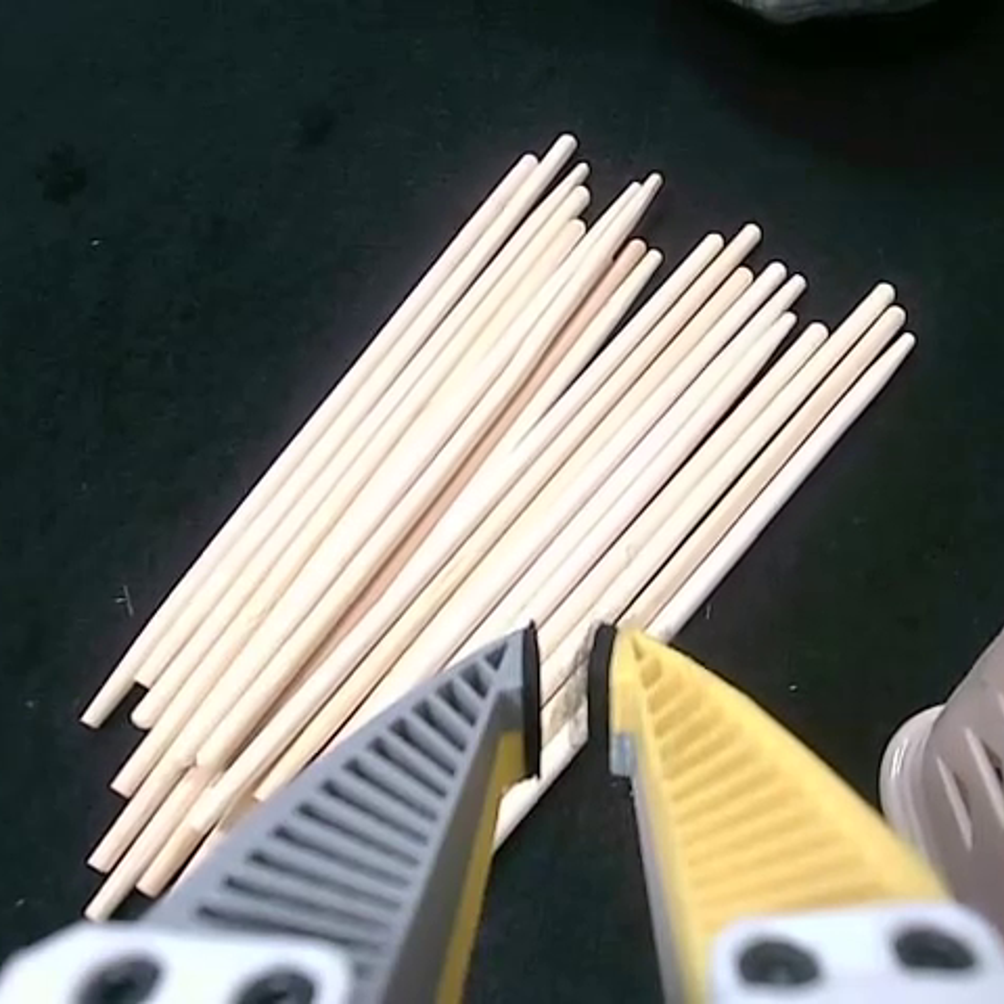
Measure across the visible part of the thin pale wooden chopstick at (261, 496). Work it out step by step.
Actual size ≈ 19.5 cm
Edges: (86, 722), (527, 155)
Apparent size = √((527 - 86)² + (722 - 155)²) = 718 px
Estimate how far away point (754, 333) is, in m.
0.251
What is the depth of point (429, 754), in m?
0.112
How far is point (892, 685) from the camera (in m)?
0.204
